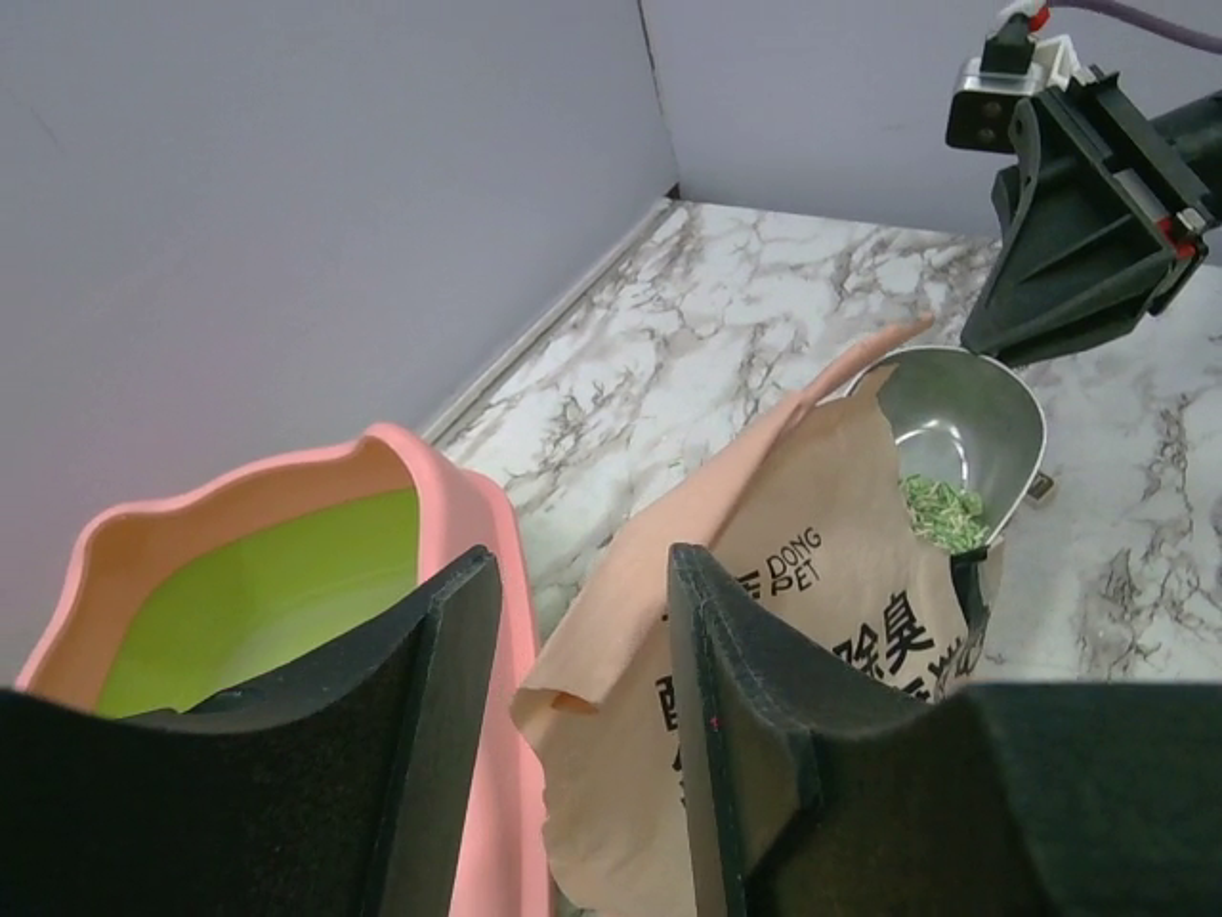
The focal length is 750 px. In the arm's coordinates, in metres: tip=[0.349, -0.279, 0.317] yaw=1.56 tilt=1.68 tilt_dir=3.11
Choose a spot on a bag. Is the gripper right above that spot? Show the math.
Bag: pixel (799, 511)
Going straight down, the gripper lands at: (617, 640)
Gap right in the picture ≈ 0.048 m
Gap up in the picture ≈ 0.056 m
Picture right, in the arm's axes = (cos(yaw), sin(yaw)) = (cos(1.56), sin(1.56)) = (0.011, 1.000)
Picture up, in the arm's axes = (-sin(yaw), cos(yaw)) = (-1.000, 0.011)
Move = gap right × picture right + gap up × picture up = 0.048 × (0.011, 1.000) + 0.056 × (-1.000, 0.011) = (-0.055, 0.049) m
Target = tip + move = (0.349, -0.279) + (-0.055, 0.049) = (0.294, -0.230) m
Distance to move = √((-0.055)² + 0.049²) = 0.074 m
Lined up (within 0.02 m)? 0.074 ≥ 0.02, so no
